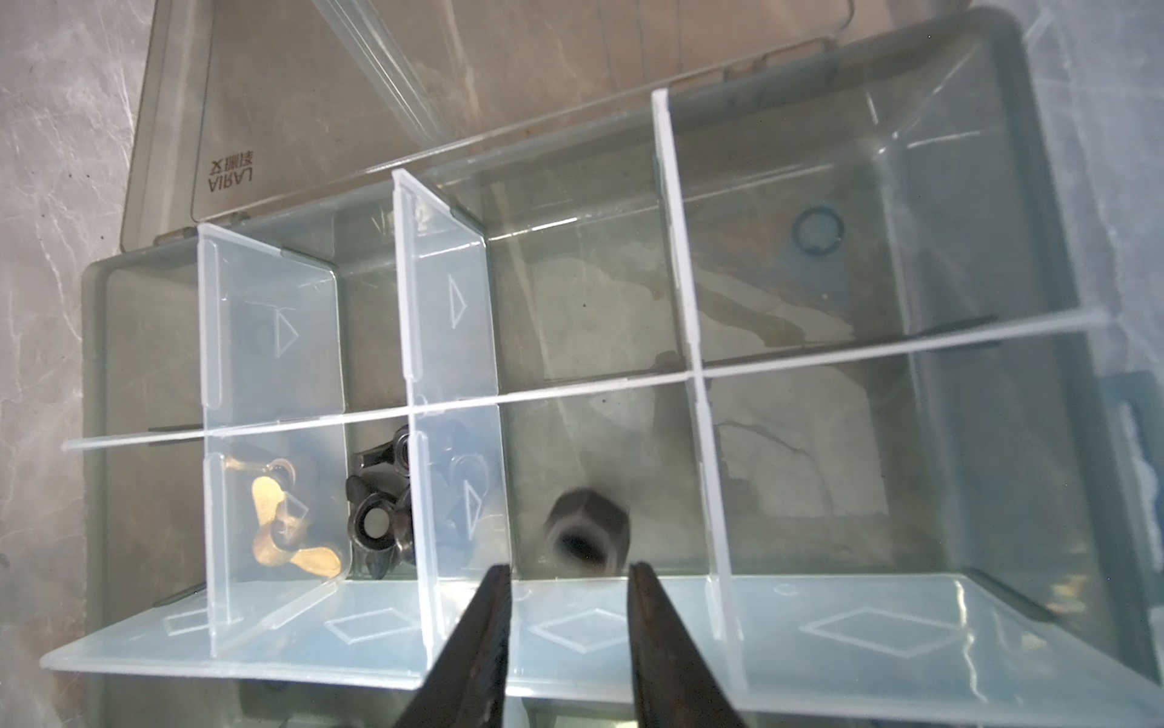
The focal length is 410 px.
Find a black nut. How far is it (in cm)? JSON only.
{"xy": [588, 524], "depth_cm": 14.1}
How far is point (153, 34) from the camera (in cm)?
22.8
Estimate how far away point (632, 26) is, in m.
0.157
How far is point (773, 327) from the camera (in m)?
0.137
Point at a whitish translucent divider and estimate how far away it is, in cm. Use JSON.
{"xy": [721, 595], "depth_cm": 8.8}
